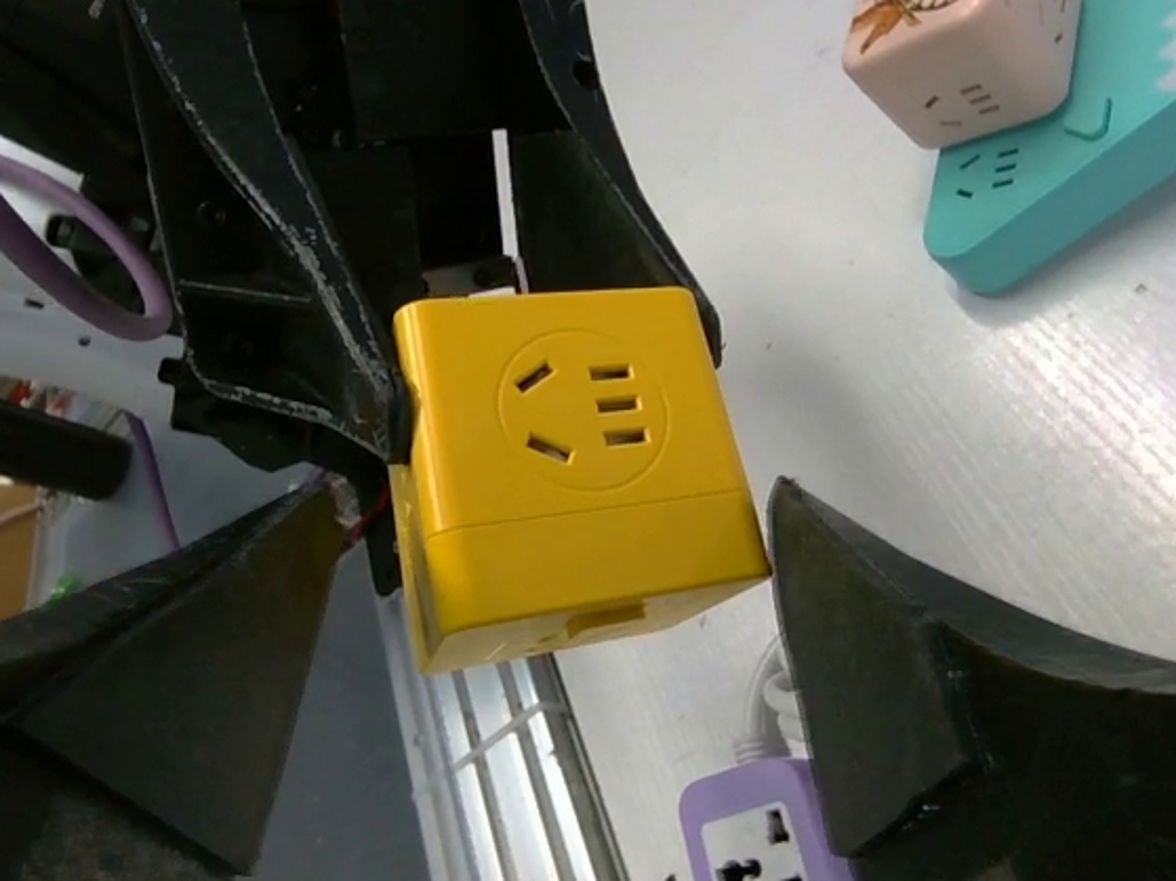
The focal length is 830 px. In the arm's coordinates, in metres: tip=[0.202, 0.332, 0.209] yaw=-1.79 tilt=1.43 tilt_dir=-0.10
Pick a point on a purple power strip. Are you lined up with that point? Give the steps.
Purple power strip: pixel (741, 789)
Where the gripper would land, going straight down: (548, 504)
Error right in the image ≈ -0.062 m, after correcting for the viewing angle (in raw pixels, the point is right of the landing spot)
Error up in the image ≈ -0.034 m
Image right, in the arm's axes = (cos(yaw), sin(yaw)) = (cos(-1.79), sin(-1.79)) = (-0.217, -0.976)
Image up, in the arm's axes = (-sin(yaw), cos(yaw)) = (0.976, -0.217)
Move = error right × image right + error up × image up = -0.062 × (-0.217, -0.976) + (-0.034) × (0.976, -0.217) = (-0.020, 0.068) m
Goal = tip + move = (0.202, 0.332) + (-0.020, 0.068) = (0.182, 0.400) m
Distance to move = √((-0.020)² + 0.068²) = 0.071 m
Lined up (within 0.02 m)? 0.071 ≥ 0.02, so no
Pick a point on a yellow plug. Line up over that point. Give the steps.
Yellow plug: pixel (573, 505)
Where the gripper would land, going straight down: (548, 504)
Error right in the image ≈ 0.010 m
Error up in the image ≈ -0.004 m
Image right, in the arm's axes = (cos(yaw), sin(yaw)) = (cos(-1.79), sin(-1.79)) = (-0.217, -0.976)
Image up, in the arm's axes = (-sin(yaw), cos(yaw)) = (0.976, -0.217)
Move = error right × image right + error up × image up = 0.010 × (-0.217, -0.976) + (-0.004) × (0.976, -0.217) = (-0.006, -0.009) m
Goal = tip + move = (0.202, 0.332) + (-0.006, -0.009) = (0.196, 0.323) m
Distance to move = √((-0.006)² + (-0.009)²) = 0.011 m
Lined up to begin with (within 0.02 m)? 0.011 < 0.02, so yes
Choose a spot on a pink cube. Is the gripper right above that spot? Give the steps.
Pink cube: pixel (962, 38)
Where the gripper would land, going straight down: (548, 504)
Error right in the image ≈ 0.076 m
Error up in the image ≈ 0.176 m
Image right, in the arm's axes = (cos(yaw), sin(yaw)) = (cos(-1.79), sin(-1.79)) = (-0.217, -0.976)
Image up, in the arm's axes = (-sin(yaw), cos(yaw)) = (0.976, -0.217)
Move = error right × image right + error up × image up = 0.076 × (-0.217, -0.976) + 0.176 × (0.976, -0.217) = (0.155, -0.112) m
Goal = tip + move = (0.202, 0.332) + (0.155, -0.112) = (0.357, 0.220) m
Distance to move = √(0.155² + (-0.112)²) = 0.191 m
Lined up (within 0.02 m)? 0.191 ≥ 0.02, so no
